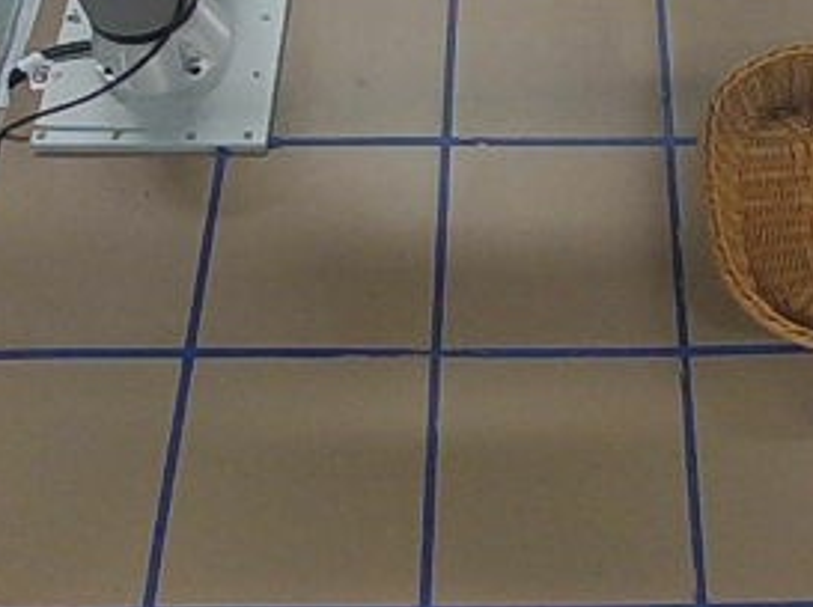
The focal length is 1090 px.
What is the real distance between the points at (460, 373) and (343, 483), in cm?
14.7
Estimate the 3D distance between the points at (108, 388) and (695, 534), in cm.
57.1
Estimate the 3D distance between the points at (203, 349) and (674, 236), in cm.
48.1
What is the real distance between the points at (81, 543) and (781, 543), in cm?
62.4
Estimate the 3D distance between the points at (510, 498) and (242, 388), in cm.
27.9
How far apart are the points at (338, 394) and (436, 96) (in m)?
0.35
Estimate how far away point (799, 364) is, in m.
1.05
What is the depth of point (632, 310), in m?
1.08
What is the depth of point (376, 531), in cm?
97.9
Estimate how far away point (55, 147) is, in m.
1.18
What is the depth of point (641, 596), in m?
0.95
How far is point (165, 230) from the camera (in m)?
1.13
